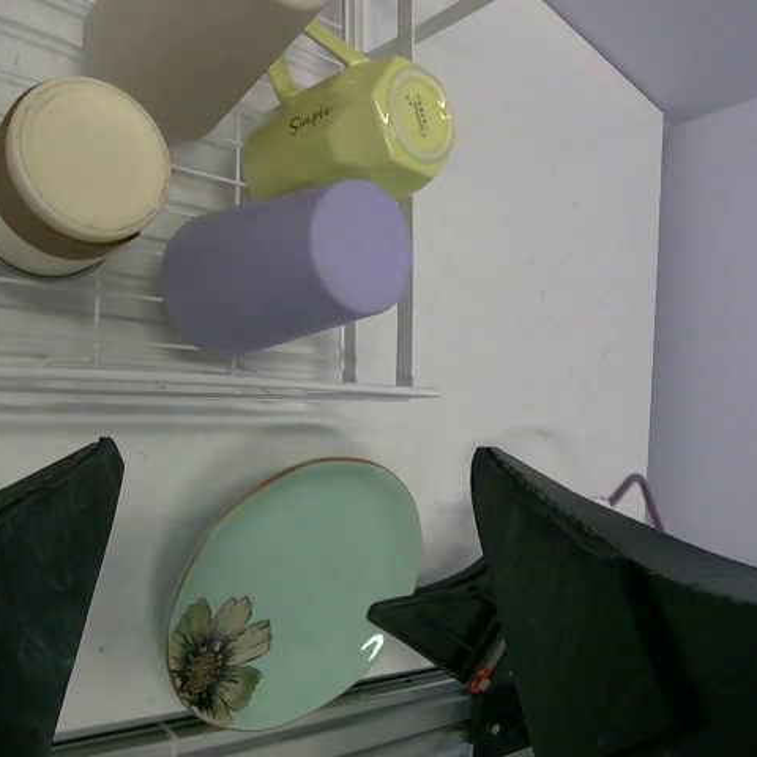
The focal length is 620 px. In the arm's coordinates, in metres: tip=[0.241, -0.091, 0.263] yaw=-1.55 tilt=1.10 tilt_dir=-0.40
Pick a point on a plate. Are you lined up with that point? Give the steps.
Plate: pixel (297, 592)
Where the gripper would land if lowered straight down: (27, 434)
Offset right in the picture ≈ 0.179 m
Offset up in the picture ≈ -0.111 m
Picture right, in the arm's axes = (cos(yaw), sin(yaw)) = (cos(-1.55), sin(-1.55)) = (0.021, -1.000)
Picture up, in the arm's axes = (-sin(yaw), cos(yaw)) = (1.000, 0.021)
Move = offset right * picture right + offset up * picture up = 0.179 * (0.021, -1.000) + (-0.111) * (1.000, 0.021) = (-0.107, -0.181) m
Goal = tip + move = (0.241, -0.091) + (-0.107, -0.181) = (0.134, -0.272) m
Length of the move = sqrt((-0.107)^2 + (-0.181)^2) = 0.210 m
Lined up (within 0.02 m)? 0.210 >= 0.02, so no
